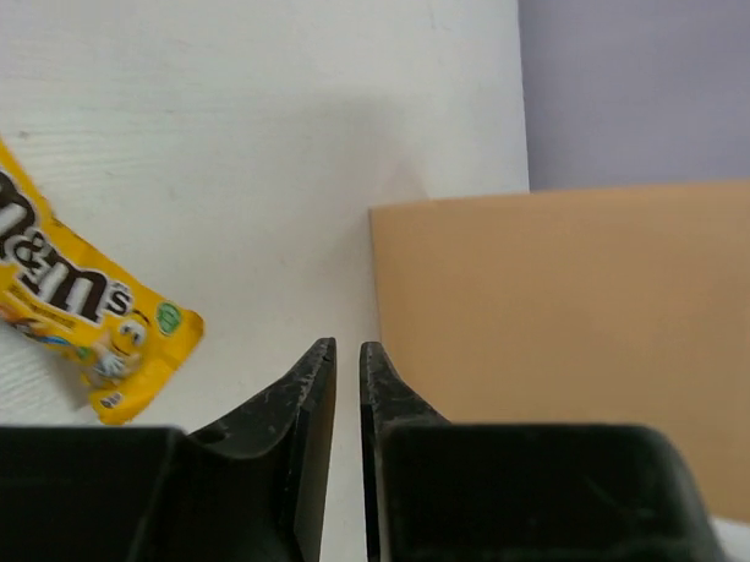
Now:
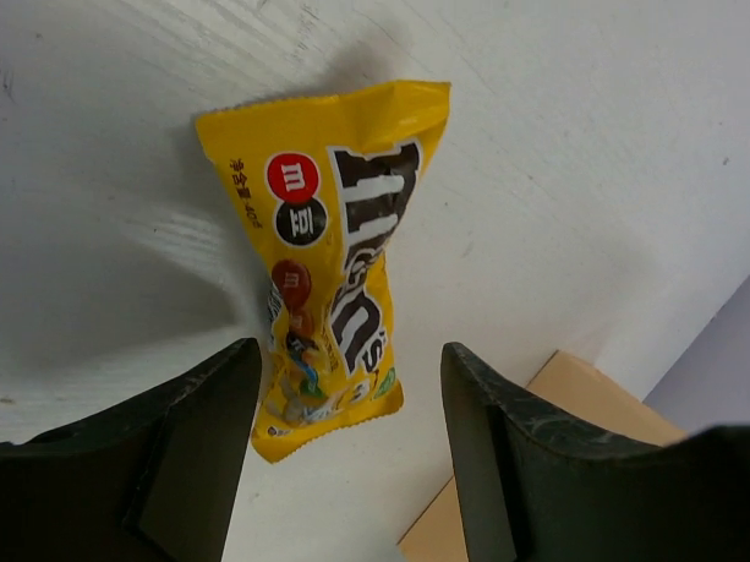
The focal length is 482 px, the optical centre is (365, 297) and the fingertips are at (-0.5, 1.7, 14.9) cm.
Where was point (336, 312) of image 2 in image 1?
[45, 292]
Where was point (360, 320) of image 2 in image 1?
[83, 287]
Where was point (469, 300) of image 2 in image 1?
[222, 224]
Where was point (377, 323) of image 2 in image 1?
[105, 281]
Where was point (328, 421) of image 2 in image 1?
[147, 369]
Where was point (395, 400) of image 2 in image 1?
[198, 324]
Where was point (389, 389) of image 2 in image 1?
[182, 319]
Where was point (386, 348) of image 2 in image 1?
[134, 293]
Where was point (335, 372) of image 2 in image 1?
[77, 328]
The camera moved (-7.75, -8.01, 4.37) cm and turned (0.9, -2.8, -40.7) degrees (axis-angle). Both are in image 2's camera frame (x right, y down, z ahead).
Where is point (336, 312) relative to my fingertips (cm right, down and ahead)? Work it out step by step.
Match in image 1: (45, 292)
Lens distortion: small
Corrected for the turn = (45, 292) rotated by (-0.9, 2.8, 40.7) degrees = (152, 106)
Disparity in y = 106 - 312 = -206 px
Pixels from centre = 106 - 297 = -191 px
Depth = (focal length · move down - pixels from centre · move ahead) / disparity = (482 · (-8.01) - (-191) · 4.37) / (-206) = (-3860.82 - (-834.67)) / (-206) = -3026.15 / (-206) = 14.7 cm
Right of the camera = (x - centre x) · depth / focal length = (336 - 365) · 14.7 / 482 = -0.9 cm
Down from the camera = (y - centre y) · depth / focal length = (312 - 297) · 14.7 / 482 = 0.5 cm
From the fingertips = (right, down, depth) - fingertips = (-0.9, 0.5, 14.7) - (-0.5, 1.7, 14.9) = (-0.4, -1.2, -0.2) cm
Between the fingers? maybe
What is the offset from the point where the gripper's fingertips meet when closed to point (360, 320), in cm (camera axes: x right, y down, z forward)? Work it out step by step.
Match in image 1: (83, 287)
Lens distortion: small
Corrected for the turn = (83, 287) rotated by (-0.9, 2.8, 40.7) degrees = (182, 125)
Disparity in y = 125 - 320 = -195 px
Pixels from centre = 125 - 297 = -172 px
Depth = (focal length · move down - pixels from centre · move ahead) / disparity = (482 · (-8.01) - (-172) · 4.37) / (-195) = (-3860.82 - (-751.64)) / (-195) = -3109.18 / (-195) = 15.9 cm
Right of the camera = (x - centre x) · depth / focal length = (360 - 365) · 15.9 / 482 = -0.2 cm
Down from the camera = (y - centre y) · depth / focal length = (320 - 297) · 15.9 / 482 = 0.8 cm
From the fingertips = (right, down, depth) - fingertips = (-0.2, 0.8, 15.9) - (-0.5, 1.7, 14.9) = (0.3, -0.9, 1.0) cm
Between the fingers? maybe
